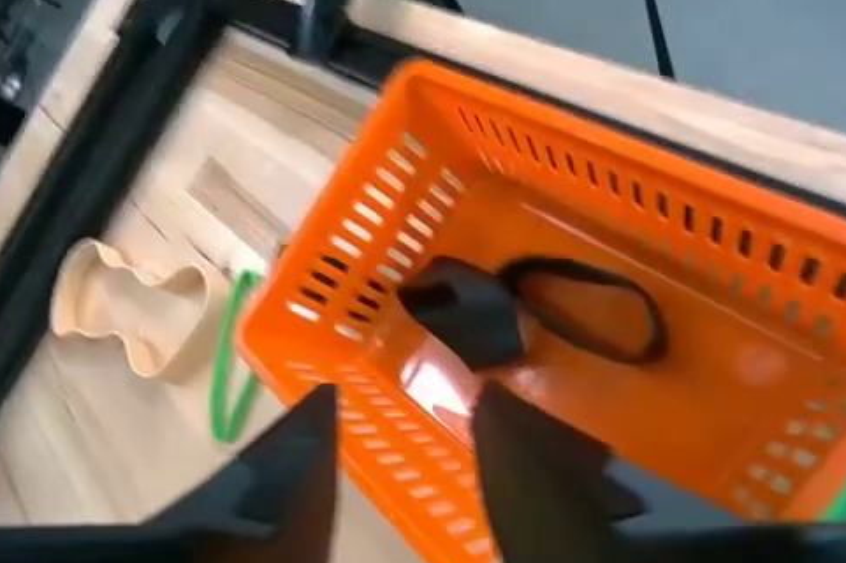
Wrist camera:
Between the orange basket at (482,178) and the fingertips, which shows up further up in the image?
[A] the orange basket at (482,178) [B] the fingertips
A

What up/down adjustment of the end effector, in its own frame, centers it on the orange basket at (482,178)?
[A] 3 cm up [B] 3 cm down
A

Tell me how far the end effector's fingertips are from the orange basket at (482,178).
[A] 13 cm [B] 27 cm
A

